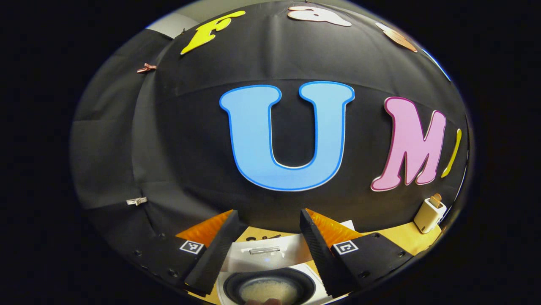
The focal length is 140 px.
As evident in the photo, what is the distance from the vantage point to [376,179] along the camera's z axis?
0.29 m

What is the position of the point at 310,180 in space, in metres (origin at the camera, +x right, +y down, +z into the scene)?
(0.104, 0.070, 0.326)

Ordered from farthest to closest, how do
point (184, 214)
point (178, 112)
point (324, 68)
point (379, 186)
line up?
1. point (184, 214)
2. point (178, 112)
3. point (379, 186)
4. point (324, 68)

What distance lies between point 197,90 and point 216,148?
0.719 feet

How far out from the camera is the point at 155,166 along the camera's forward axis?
419 millimetres

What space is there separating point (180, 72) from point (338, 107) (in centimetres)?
52.8

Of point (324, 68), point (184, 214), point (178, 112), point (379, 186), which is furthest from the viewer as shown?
point (184, 214)

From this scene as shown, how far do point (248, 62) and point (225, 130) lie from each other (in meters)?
0.22

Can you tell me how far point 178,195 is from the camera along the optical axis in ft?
1.54

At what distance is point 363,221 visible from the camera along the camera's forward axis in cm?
35.8

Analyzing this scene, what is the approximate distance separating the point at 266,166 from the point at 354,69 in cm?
36.6

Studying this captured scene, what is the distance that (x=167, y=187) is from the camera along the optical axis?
448mm

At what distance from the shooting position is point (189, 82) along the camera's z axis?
32.1 cm

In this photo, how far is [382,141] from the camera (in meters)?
0.25

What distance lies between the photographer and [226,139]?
34.7 cm

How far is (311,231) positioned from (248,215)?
41.0 centimetres

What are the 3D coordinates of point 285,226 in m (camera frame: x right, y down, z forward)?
(0.058, 0.302, 0.449)

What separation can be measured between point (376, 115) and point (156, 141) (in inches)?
29.50

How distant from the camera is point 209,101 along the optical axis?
32.7cm

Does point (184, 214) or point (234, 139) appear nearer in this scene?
point (234, 139)

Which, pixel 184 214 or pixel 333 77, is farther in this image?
pixel 184 214

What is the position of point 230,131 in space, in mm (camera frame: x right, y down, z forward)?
(-103, -73, 337)

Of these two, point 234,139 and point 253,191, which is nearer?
point 234,139
